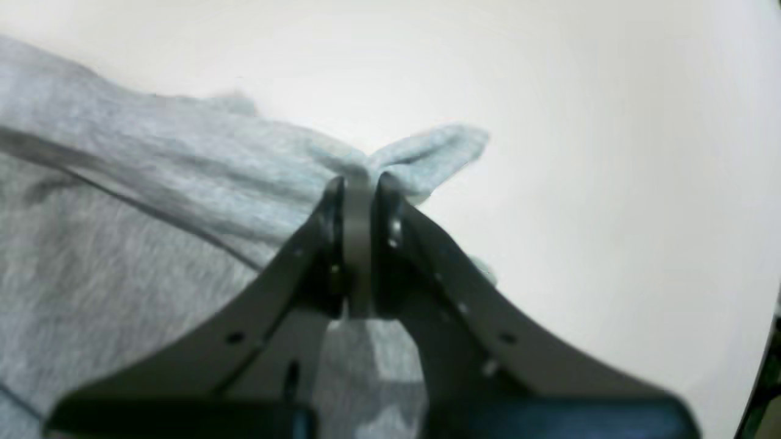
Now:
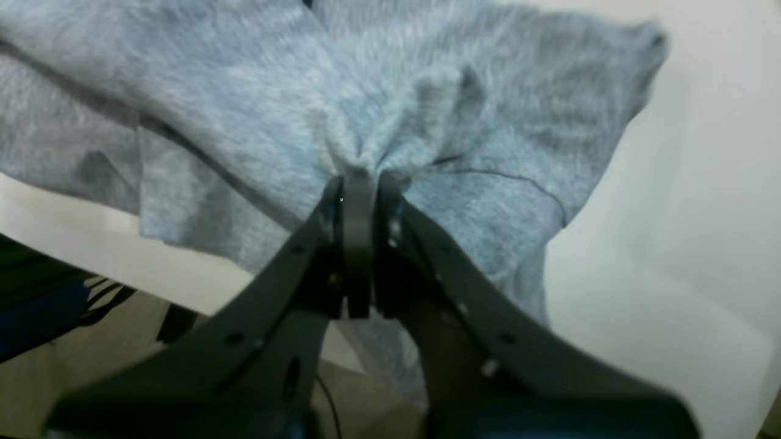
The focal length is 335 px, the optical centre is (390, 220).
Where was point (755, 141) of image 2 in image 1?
out of view
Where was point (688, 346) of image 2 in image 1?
out of view
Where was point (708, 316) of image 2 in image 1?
out of view
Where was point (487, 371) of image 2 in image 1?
on the gripper
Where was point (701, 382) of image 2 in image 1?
out of view
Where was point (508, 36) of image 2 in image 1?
out of view
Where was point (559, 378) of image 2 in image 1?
on the gripper
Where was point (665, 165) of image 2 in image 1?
out of view
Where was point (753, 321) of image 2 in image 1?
out of view
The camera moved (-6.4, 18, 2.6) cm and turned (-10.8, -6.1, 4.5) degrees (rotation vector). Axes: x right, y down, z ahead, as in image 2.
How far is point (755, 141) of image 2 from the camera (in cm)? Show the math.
In image 1: out of view, so can't triangulate
Estimated depth ≈ 20.7 cm
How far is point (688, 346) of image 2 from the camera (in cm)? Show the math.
In image 1: out of view, so can't triangulate
Estimated depth ≈ 21.6 cm
